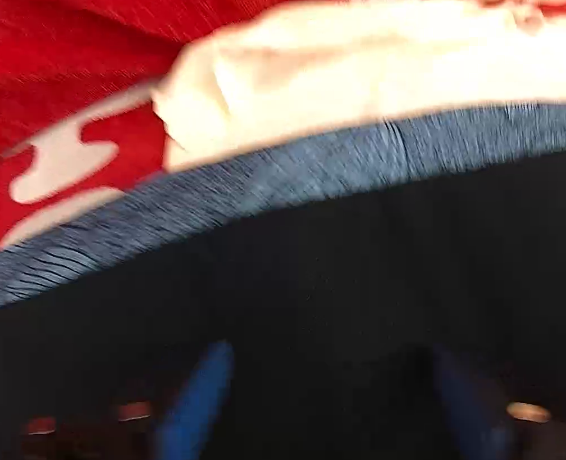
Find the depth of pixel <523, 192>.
14.3 cm
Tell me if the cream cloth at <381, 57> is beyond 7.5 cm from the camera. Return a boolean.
True
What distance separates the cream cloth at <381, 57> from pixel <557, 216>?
13.7 cm
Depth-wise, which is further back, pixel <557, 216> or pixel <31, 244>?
Pixel <31, 244>
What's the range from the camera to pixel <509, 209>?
14.1 cm
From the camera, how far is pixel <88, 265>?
15.5 cm
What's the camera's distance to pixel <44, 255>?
15.8 cm
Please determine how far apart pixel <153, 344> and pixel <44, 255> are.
8.6 cm
